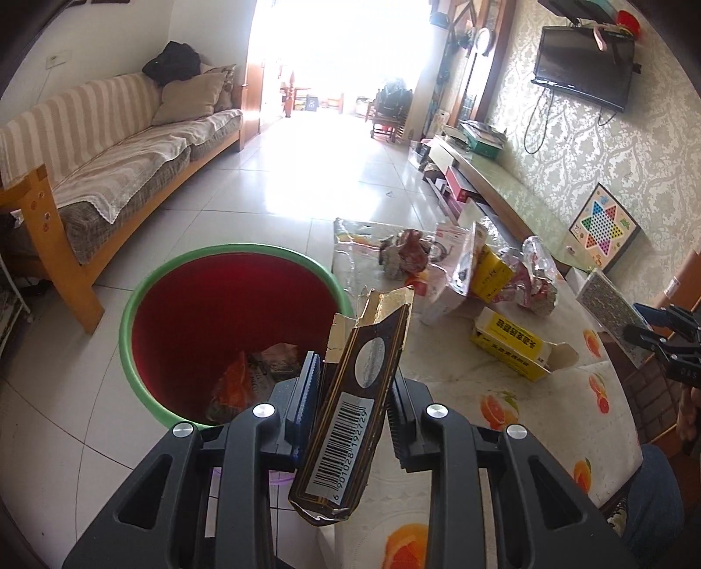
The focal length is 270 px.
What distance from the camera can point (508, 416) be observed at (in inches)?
9.61

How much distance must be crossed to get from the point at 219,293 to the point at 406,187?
176.1 cm

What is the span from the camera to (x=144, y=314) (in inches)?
9.08

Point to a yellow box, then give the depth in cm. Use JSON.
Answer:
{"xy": [513, 342], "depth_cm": 29.1}

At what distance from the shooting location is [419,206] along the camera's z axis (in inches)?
63.89

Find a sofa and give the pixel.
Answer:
(110, 166)

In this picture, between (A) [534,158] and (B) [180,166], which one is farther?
(A) [534,158]

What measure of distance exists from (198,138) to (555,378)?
1.690m

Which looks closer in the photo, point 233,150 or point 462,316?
point 462,316

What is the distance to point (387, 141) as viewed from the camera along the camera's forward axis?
2.821 metres

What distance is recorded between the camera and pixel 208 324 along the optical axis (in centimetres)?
34.5

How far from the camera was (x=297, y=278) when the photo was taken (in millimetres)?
329

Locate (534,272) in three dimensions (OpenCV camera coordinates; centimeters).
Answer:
(31.7, -3.8, 38.9)

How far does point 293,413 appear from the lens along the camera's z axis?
0.253 ft

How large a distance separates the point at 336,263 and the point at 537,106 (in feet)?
5.657

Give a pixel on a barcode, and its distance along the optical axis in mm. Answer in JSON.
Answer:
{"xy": [355, 407], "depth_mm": 85}

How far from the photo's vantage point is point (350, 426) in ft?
0.265

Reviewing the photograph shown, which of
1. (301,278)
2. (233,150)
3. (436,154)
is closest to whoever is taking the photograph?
(301,278)

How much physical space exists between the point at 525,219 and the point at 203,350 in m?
1.069

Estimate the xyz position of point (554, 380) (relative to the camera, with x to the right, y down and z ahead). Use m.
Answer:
(0.287, 0.121, 0.288)
